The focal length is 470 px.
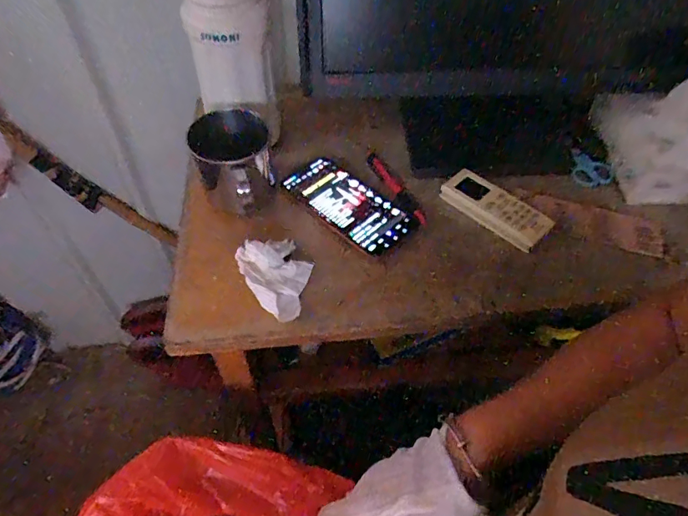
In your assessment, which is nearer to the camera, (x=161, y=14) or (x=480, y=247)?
(x=480, y=247)

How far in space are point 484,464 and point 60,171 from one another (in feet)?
2.56

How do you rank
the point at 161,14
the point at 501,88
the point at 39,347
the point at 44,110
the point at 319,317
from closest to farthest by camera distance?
the point at 319,317 < the point at 501,88 < the point at 161,14 < the point at 44,110 < the point at 39,347

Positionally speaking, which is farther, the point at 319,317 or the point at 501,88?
the point at 501,88

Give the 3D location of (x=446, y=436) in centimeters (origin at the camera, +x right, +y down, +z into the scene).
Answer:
(7.9, 13.8, 36.5)

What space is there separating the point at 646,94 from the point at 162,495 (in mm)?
645

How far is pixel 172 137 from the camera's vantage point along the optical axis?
31.33 inches

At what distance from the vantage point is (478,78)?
49.2 centimetres

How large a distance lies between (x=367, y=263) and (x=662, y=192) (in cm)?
34.4

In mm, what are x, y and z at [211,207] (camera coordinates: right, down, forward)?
(-147, -56, 523)

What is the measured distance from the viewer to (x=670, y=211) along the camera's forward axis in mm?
526

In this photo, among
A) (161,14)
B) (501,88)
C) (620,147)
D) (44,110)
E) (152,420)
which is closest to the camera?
(501,88)

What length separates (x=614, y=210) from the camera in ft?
1.75

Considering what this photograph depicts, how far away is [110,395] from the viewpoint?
120.1 centimetres

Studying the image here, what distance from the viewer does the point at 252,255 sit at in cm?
47.0

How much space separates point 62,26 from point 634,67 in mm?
707

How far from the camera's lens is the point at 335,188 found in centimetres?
54.9

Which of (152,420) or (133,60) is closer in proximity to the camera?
(133,60)

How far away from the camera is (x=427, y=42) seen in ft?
1.46

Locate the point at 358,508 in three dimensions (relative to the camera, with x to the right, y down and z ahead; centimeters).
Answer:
(1.1, 19.5, 36.6)

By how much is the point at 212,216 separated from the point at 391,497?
13.13 inches

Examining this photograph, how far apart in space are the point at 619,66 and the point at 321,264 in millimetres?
351

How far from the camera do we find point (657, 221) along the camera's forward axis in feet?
1.72
